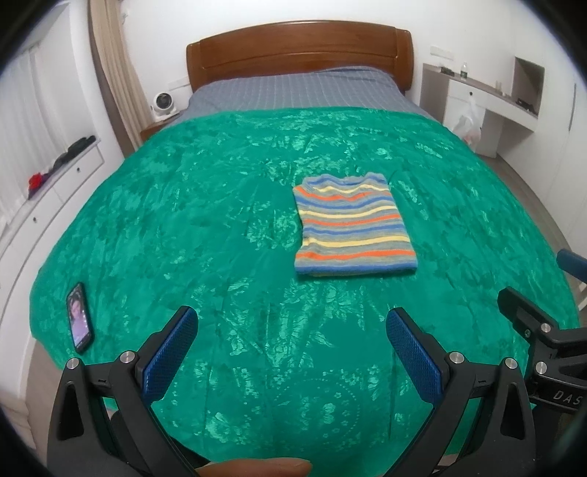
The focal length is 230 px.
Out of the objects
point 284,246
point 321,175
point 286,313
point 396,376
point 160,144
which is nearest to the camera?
point 396,376

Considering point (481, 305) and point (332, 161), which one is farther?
point (332, 161)

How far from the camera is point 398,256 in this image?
315 mm

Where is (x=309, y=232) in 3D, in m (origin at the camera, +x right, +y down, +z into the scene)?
(0.029, -0.020, 0.365)

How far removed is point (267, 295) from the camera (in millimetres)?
318

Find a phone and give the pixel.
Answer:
[78,317]

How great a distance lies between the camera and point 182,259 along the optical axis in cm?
37.5

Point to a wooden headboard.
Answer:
[297,48]

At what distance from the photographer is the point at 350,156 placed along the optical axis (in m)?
0.569

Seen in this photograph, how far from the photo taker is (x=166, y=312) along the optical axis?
1.007 feet

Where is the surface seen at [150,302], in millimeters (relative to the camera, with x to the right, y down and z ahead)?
(-238, 97, 320)

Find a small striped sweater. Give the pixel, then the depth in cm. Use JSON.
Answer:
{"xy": [352, 226], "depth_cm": 36.9}

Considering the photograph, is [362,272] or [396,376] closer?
[396,376]

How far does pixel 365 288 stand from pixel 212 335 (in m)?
0.226

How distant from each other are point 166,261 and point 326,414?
362mm

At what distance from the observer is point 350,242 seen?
345 mm

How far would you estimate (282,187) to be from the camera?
0.491 m

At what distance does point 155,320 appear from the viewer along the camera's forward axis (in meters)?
0.298

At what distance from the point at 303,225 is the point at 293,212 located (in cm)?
6.0

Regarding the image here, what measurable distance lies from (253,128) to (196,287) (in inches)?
26.80

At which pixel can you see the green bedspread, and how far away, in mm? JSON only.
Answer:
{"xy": [220, 220], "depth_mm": 433}

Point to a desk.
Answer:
(488, 103)
